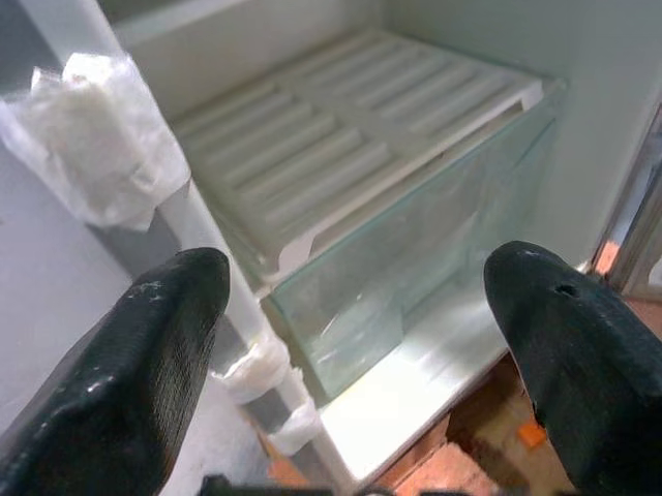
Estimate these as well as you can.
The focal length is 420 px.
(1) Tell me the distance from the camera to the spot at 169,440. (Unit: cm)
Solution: 7.0 centimeters
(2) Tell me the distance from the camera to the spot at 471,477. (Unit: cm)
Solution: 49.2 centimeters
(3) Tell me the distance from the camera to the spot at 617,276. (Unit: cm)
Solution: 51.7 centimeters
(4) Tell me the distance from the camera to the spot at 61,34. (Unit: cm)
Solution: 9.4 centimeters
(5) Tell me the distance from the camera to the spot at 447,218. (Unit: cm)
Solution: 42.0 centimeters
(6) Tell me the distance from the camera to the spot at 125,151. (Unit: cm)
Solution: 10.7 centimeters
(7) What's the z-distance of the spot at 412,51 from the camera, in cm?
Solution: 45.3 centimeters
